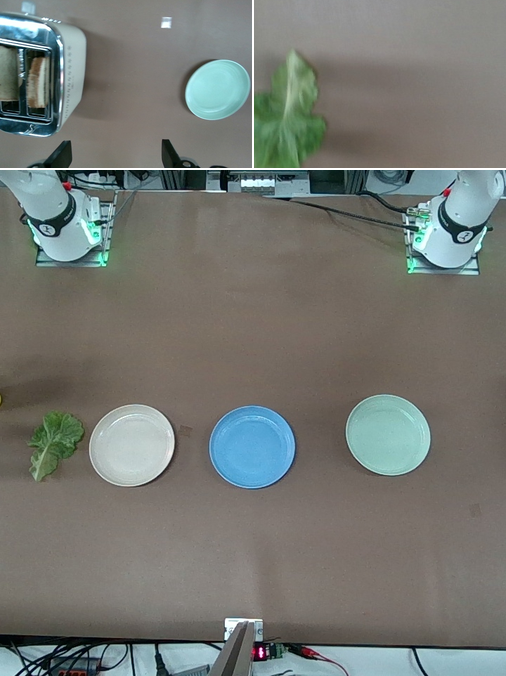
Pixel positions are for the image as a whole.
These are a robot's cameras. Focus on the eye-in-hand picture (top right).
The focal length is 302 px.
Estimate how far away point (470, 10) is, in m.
0.364
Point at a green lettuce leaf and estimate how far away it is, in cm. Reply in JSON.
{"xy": [279, 120], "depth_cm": 40.0}
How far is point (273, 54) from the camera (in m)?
0.378
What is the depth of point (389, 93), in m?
0.392
